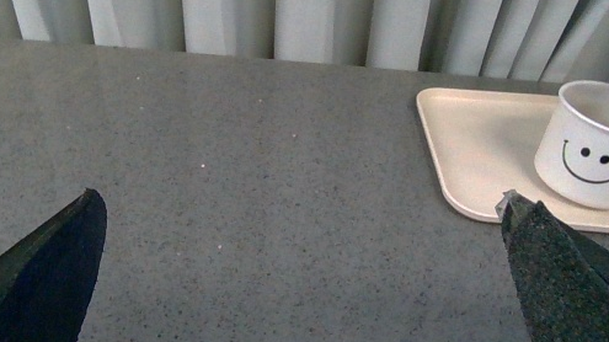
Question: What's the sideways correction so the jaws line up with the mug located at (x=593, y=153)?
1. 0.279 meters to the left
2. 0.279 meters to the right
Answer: 2. 0.279 meters to the right

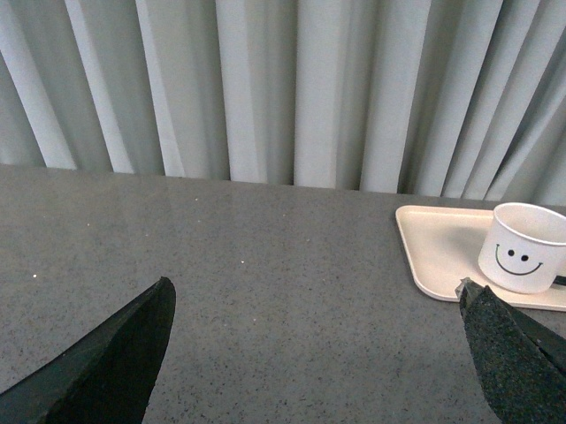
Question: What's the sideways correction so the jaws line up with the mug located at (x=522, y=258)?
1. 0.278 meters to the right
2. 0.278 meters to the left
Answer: 1. 0.278 meters to the right

